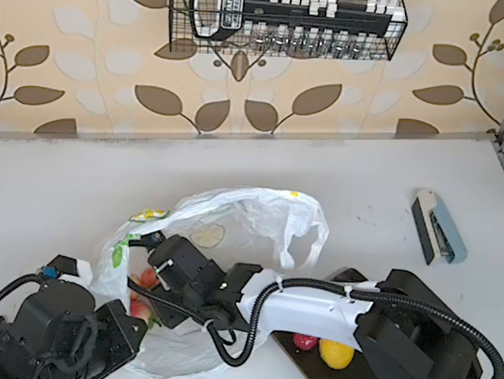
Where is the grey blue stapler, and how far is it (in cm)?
(433, 225), 104.3 cm
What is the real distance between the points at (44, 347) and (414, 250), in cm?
75.6
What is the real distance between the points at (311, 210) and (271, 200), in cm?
5.5
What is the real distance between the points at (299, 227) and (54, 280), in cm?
34.0
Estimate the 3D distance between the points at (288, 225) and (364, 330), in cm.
23.1
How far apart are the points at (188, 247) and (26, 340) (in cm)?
28.0
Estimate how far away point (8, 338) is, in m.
0.527
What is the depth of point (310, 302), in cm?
61.1
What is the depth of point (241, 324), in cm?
68.9
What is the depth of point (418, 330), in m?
0.587
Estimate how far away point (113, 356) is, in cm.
62.5
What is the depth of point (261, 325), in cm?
66.9
